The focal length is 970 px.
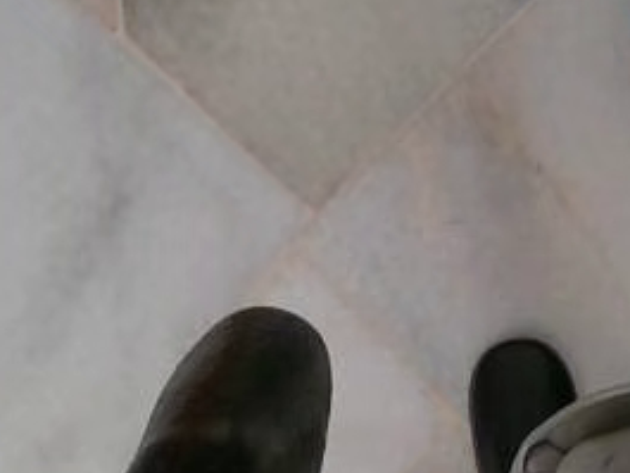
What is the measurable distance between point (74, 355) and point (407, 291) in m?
0.224

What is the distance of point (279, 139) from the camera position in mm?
644

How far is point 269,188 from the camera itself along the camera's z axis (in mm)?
644

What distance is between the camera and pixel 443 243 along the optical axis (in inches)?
24.57

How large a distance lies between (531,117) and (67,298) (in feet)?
1.067

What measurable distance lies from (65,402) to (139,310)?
0.079m

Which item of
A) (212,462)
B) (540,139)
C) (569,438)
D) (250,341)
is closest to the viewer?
(212,462)

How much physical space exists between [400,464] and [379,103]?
0.235m

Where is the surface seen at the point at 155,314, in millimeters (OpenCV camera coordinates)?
(-103, 52, 653)

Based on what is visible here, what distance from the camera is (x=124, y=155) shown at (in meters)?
0.661

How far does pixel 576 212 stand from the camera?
24.09 inches

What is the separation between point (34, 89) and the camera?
26.49 inches

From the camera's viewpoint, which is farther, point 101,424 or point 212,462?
point 101,424

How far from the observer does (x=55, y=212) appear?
0.668 metres

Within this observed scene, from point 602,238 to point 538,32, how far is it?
0.139 m

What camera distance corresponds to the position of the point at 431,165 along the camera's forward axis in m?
0.628

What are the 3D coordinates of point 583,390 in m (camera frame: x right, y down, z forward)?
(0.173, 0.100, 0.605)

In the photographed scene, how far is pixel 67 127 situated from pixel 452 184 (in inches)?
9.98

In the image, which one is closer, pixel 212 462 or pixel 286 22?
pixel 212 462

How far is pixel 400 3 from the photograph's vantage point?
63.6 cm

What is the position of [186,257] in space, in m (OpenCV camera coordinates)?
(-0.082, 0.015, 0.651)

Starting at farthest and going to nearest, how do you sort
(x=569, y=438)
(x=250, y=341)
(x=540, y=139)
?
(x=540, y=139)
(x=569, y=438)
(x=250, y=341)

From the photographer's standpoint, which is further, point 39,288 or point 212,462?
point 39,288
